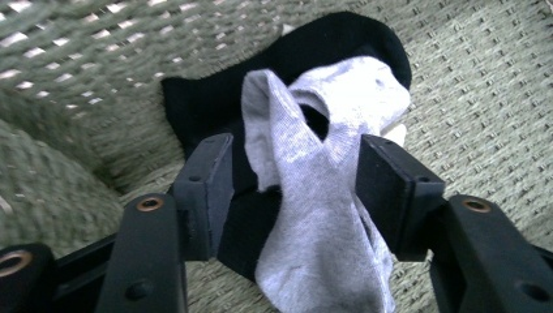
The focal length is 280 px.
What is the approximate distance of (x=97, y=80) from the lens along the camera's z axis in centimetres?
13.8

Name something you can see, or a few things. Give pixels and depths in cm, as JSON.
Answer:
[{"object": "black sock", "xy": [215, 106], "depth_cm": 17.8}, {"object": "grey sock", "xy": [320, 196], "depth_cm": 10.2}]

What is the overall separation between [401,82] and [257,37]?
0.307 ft

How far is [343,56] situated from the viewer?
0.600 feet

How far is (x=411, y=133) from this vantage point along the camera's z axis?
21.1 centimetres

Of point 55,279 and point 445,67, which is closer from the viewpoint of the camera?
point 55,279

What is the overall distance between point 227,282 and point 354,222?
0.370 feet

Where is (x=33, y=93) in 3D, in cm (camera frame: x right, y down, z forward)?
(-10.5, -2.8, 12.2)

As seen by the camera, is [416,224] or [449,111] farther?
[449,111]

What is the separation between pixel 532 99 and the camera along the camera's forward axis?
0.232 meters

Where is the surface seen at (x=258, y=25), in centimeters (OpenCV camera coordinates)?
(-1.1, -7.9, 17.0)

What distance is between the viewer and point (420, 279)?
0.196 meters

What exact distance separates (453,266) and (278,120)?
0.212 ft

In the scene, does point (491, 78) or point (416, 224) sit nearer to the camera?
point (416, 224)

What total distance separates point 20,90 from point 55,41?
0.098ft

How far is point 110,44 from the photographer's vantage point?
4.79 inches

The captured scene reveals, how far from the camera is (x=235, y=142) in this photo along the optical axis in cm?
17.3

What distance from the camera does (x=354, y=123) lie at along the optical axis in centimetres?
12.0
